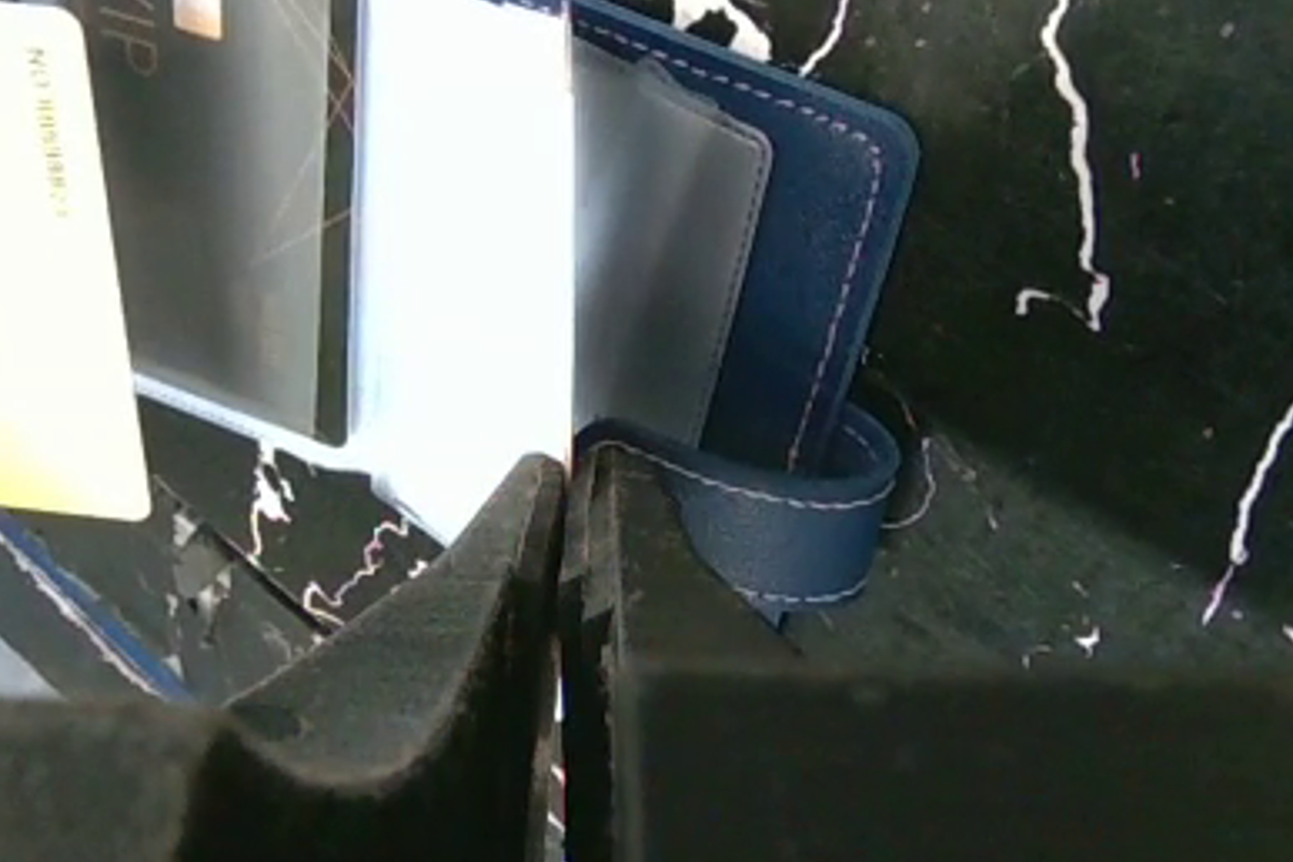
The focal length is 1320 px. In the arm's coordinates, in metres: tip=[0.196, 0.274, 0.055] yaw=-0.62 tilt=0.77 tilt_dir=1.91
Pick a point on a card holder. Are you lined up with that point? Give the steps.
Card holder: pixel (780, 482)
Going straight down, the gripper lands at: (747, 357)
Error right in the image ≈ 0.014 m
Error up in the image ≈ -0.009 m
Image right, in the arm's axes = (cos(yaw), sin(yaw)) = (cos(-0.62), sin(-0.62)) = (0.814, -0.581)
Image up, in the arm's axes = (-sin(yaw), cos(yaw)) = (0.581, 0.814)
Move = error right * image right + error up * image up = 0.014 * (0.814, -0.581) + (-0.009) * (0.581, 0.814) = (0.006, -0.015) m
New position = tip + move = (0.196, 0.274) + (0.006, -0.015) = (0.202, 0.259) m
Distance to move = sqrt(0.006^2 + (-0.015)^2) = 0.016 m
Lined up (within 0.02 m)? 0.016 < 0.02, so yes
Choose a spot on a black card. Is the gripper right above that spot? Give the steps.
Black card: pixel (222, 45)
Going straight down, the gripper lands at: (747, 357)
Error right in the image ≈ -0.086 m
Error up in the image ≈ 0.029 m
Image right, in the arm's axes = (cos(yaw), sin(yaw)) = (cos(-0.62), sin(-0.62)) = (0.814, -0.581)
Image up, in the arm's axes = (-sin(yaw), cos(yaw)) = (0.581, 0.814)
Move = error right * image right + error up * image up = -0.086 * (0.814, -0.581) + 0.029 * (0.581, 0.814) = (-0.053, 0.074) m
New position = tip + move = (0.196, 0.274) + (-0.053, 0.074) = (0.143, 0.348) m
Distance to move = sqrt((-0.053)^2 + 0.074^2) = 0.091 m
Lined up (within 0.02 m)? 0.091 >= 0.02, so no
